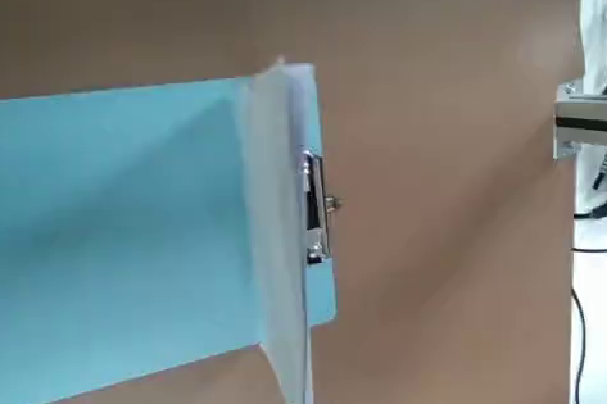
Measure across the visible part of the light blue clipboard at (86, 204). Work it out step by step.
Actual size ≈ 22.4 cm
Opposite edges: (76, 94), (103, 387)
Size in pixels = √((103 - 76)² + (387 - 94)²) = 294 px
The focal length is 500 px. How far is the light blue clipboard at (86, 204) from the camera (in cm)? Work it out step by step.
Depth = focal length × actual size / size in pixels = 500 × 22.4 / 294 = 38.1 cm
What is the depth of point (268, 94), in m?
0.273
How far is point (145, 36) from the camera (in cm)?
33.8
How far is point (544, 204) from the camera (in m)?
0.549
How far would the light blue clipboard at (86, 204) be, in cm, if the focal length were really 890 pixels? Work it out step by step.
Depth = focal length × actual size / size in pixels = 890 × 22.4 / 294 = 67.8 cm
